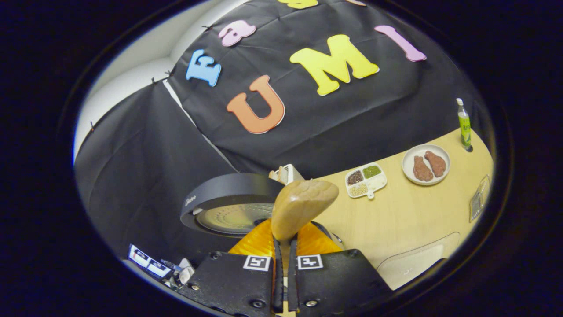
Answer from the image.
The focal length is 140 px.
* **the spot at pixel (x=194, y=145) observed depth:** 0.724 m
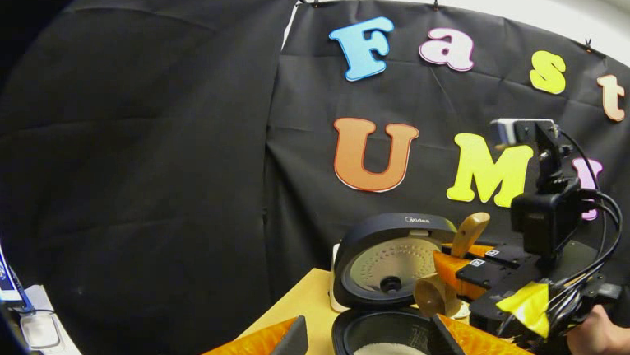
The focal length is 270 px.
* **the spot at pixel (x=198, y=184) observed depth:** 0.843 m
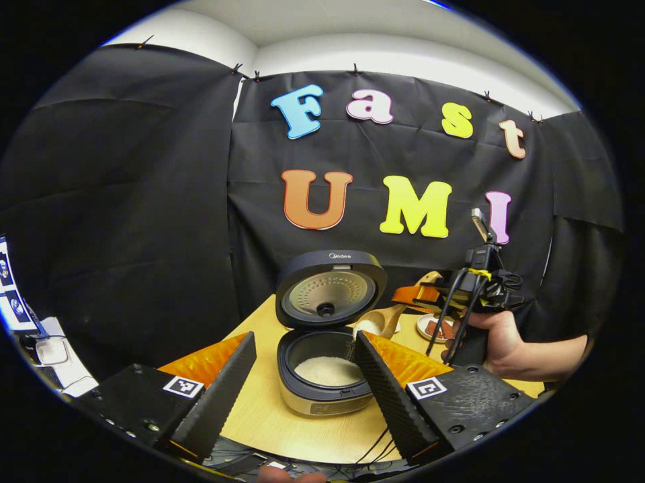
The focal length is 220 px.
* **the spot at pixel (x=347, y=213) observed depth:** 0.941 m
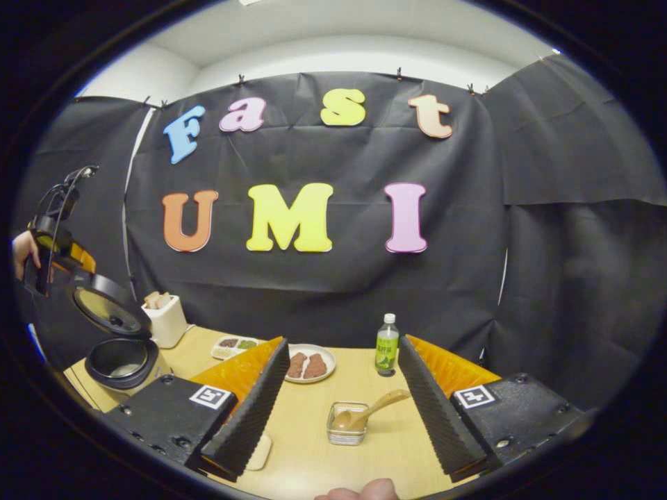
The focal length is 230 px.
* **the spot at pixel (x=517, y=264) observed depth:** 0.680 m
